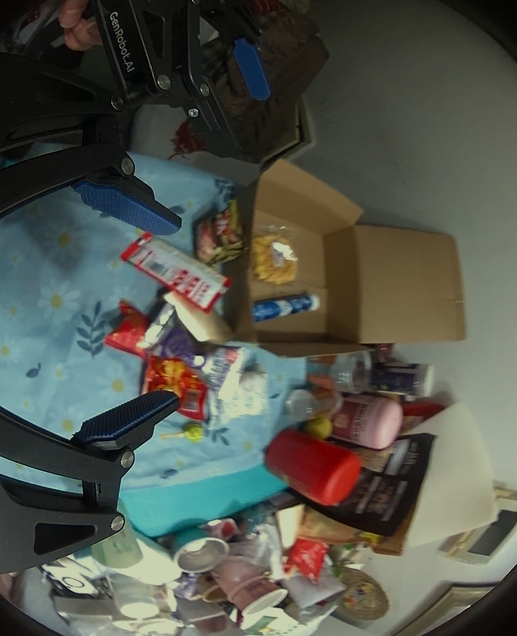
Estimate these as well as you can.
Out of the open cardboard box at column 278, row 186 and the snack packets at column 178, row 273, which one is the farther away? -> the open cardboard box
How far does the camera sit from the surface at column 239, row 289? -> 31.1 centimeters
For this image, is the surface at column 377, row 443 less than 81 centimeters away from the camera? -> yep
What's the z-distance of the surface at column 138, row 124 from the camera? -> 52.8 centimeters
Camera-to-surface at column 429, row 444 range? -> 32.3 centimeters
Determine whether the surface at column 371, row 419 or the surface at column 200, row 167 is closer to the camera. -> the surface at column 371, row 419
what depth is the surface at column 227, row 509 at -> 33.1 centimeters
